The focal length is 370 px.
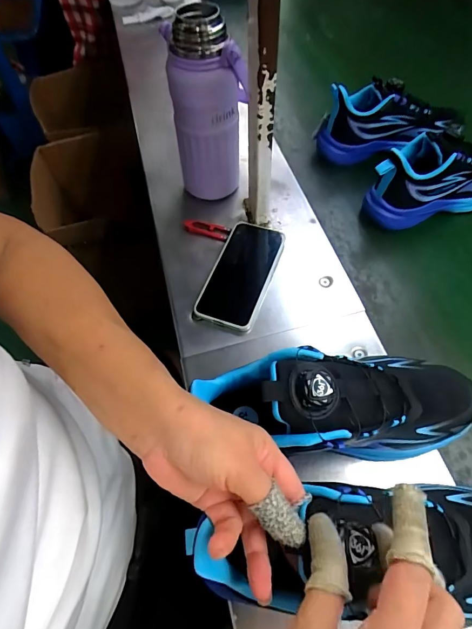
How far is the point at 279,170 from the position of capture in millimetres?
613

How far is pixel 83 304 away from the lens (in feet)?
0.909

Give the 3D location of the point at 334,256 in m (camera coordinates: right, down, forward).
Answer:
(0.139, -0.082, 0.521)

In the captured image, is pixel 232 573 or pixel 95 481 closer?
pixel 232 573

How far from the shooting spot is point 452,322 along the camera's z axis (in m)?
0.481

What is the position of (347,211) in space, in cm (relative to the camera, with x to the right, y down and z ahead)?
(17.4, -16.1, 57.3)

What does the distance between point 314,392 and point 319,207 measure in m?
0.411

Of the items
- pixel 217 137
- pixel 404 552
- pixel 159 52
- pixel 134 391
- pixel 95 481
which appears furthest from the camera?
pixel 159 52

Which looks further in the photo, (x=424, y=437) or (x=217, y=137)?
(x=217, y=137)

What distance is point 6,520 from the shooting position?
0.632ft

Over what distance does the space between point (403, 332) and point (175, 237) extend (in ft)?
1.119

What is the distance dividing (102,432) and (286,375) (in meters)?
0.165

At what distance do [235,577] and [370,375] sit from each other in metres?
0.185

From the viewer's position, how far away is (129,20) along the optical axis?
0.974 m

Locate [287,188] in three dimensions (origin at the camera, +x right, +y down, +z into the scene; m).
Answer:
(0.082, -0.204, 0.592)

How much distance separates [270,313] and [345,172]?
12.78 inches

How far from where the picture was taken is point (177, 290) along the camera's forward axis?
1.608ft

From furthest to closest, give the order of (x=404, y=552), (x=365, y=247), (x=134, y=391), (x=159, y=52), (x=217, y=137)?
1. (x=159, y=52)
2. (x=365, y=247)
3. (x=217, y=137)
4. (x=134, y=391)
5. (x=404, y=552)

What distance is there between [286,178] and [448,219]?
261 mm

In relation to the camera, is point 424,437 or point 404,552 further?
point 424,437

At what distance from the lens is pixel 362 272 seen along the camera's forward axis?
51.8 cm

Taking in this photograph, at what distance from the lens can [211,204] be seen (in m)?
0.578

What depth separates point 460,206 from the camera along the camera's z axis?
55.5cm
